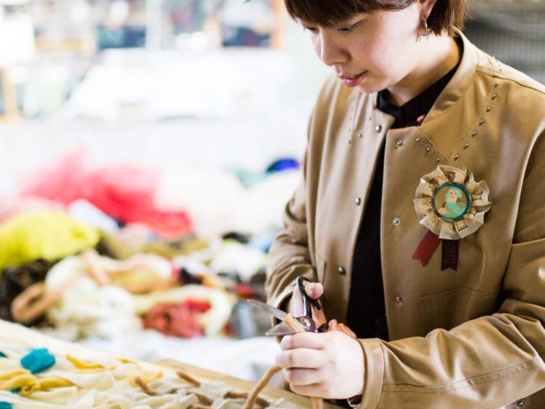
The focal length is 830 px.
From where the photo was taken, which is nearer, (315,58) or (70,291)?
(70,291)

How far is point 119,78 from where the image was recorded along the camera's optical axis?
5876mm

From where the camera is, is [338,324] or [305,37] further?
[305,37]

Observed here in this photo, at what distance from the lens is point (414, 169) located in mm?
1327

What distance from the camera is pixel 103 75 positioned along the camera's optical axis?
232 inches

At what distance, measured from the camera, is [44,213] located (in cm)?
319

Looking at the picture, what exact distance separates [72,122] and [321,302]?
376 cm

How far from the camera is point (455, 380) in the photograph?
1.15 m

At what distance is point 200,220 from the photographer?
3663 millimetres

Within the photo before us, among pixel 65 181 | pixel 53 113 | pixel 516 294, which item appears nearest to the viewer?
pixel 516 294

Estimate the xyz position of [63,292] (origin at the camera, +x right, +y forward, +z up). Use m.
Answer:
(-0.71, 2.79, -0.30)

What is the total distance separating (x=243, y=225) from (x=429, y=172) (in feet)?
7.75

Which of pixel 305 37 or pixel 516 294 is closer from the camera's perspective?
pixel 516 294

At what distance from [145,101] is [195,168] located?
163cm

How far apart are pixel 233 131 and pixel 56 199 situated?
138cm

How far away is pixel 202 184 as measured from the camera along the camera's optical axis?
3.82 m

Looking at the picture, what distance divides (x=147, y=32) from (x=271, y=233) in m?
3.41

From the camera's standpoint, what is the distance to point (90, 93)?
18.9ft

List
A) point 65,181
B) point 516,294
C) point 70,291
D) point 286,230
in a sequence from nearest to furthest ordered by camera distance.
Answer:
point 516,294, point 286,230, point 70,291, point 65,181

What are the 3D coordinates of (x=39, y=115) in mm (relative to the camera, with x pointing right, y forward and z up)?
(-1730, 6095, 661)

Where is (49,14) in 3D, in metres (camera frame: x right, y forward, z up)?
(-1.72, 6.34, 1.46)

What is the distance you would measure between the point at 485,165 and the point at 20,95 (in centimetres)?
661

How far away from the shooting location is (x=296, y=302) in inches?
52.7
